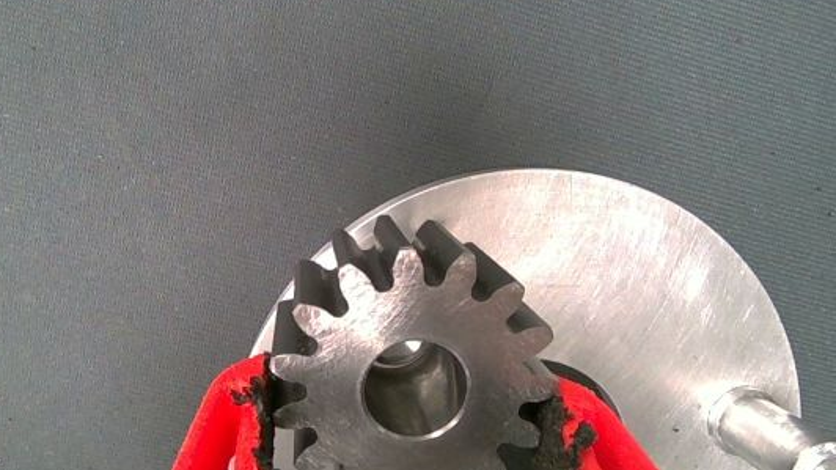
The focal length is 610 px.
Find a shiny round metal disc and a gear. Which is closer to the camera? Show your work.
Shiny round metal disc: pixel (656, 308), depth ≈ 13.6 cm
Gear: pixel (407, 367), depth ≈ 9.8 cm
Depths: 9.8 < 13.6
Closer: gear
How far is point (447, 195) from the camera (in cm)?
13.0
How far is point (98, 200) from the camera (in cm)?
13.3
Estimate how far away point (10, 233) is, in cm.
13.3
